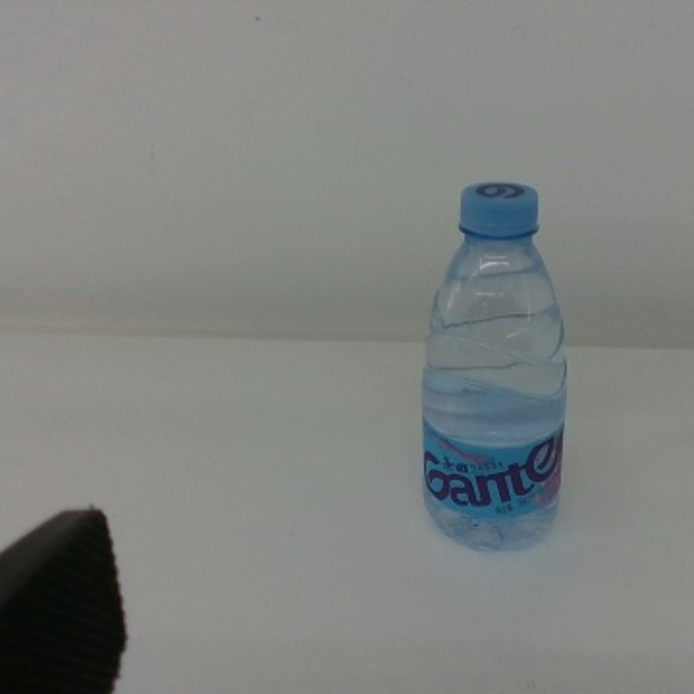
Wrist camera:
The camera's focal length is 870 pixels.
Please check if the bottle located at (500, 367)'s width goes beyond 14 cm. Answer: No.
